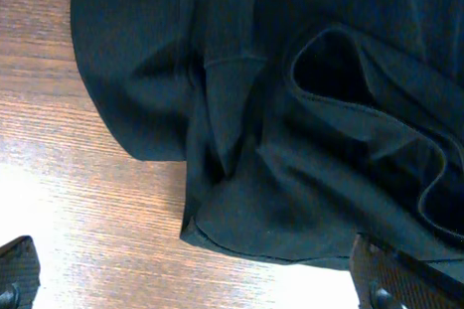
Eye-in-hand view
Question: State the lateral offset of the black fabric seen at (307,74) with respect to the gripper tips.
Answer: 5.1 centimeters right

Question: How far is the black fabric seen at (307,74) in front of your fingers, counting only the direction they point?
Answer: approx. 7.2 centimeters

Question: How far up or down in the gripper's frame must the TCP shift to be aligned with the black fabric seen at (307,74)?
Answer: 3.4 centimeters up

